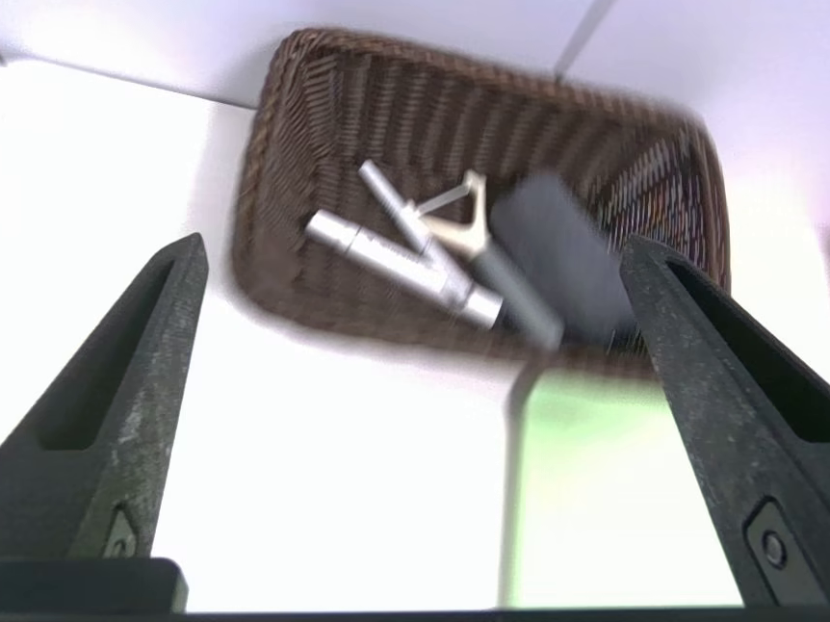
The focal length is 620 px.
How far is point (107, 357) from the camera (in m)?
0.087
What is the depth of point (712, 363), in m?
0.090
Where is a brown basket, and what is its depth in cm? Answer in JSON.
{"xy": [374, 98], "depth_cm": 44.8}
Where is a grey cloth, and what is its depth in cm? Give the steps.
Position in the image: (549, 235)
Edges: (515, 188), (622, 339)
Span in pixels = sqrt((622 - 515)**2 + (339 - 188)**2) = 185 px
Actual span ~ 13.6 cm
Depth = focal length * actual span / span in pixels = 620 * 13.6 / 185 = 45.6 cm
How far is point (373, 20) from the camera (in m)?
0.405
